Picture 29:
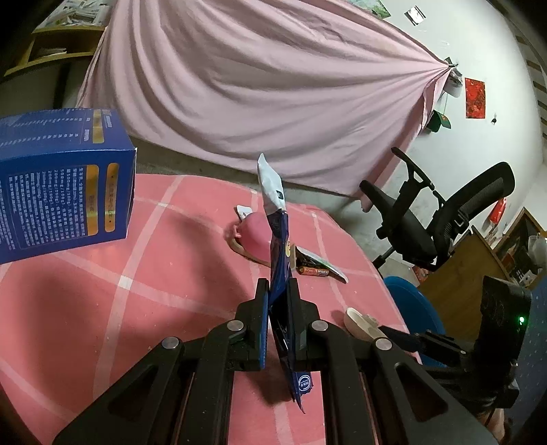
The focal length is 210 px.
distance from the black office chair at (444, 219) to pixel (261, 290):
75 cm
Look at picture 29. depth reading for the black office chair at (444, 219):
55 cm
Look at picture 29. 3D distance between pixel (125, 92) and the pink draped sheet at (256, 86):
60 cm
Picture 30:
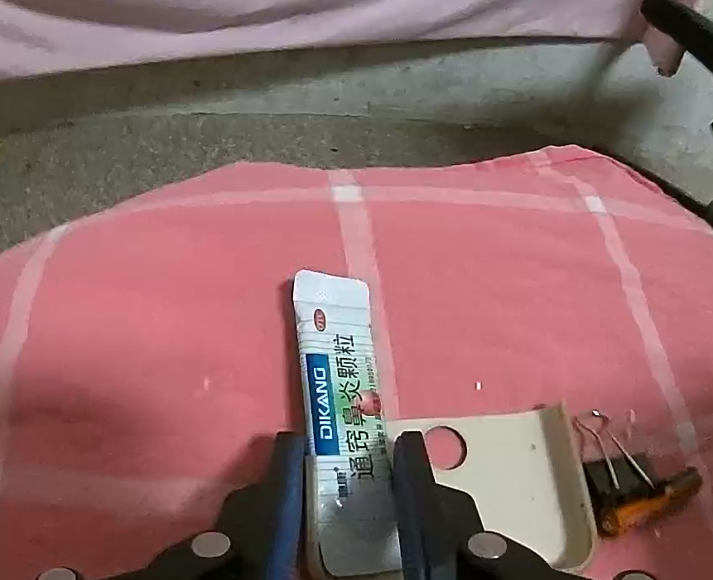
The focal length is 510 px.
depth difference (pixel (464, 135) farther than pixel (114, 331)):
94 cm
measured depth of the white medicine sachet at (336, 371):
12 cm
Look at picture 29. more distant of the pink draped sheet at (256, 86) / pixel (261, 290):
the pink draped sheet at (256, 86)
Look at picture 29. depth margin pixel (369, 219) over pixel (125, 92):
77 cm
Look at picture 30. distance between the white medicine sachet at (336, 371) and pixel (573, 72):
112 cm
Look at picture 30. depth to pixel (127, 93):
86 cm
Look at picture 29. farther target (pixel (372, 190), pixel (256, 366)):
pixel (372, 190)
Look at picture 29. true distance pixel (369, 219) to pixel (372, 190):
62 cm
